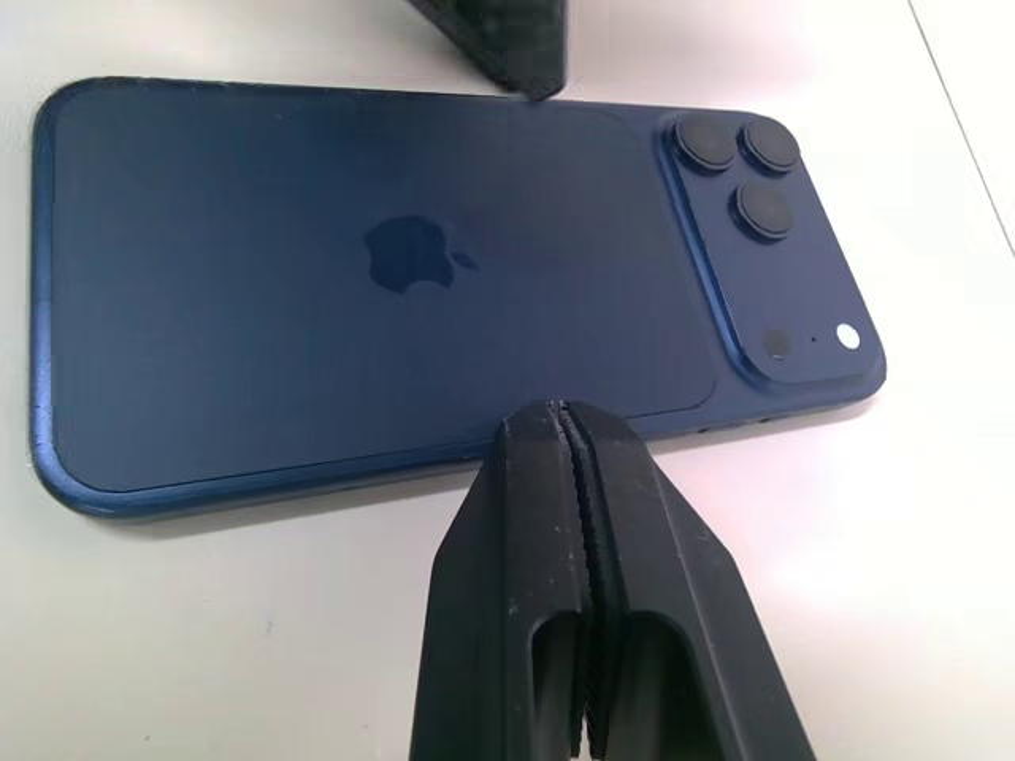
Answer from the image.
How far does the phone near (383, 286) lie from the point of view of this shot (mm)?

Around 104 millimetres.

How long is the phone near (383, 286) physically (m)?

Around 0.162 metres.

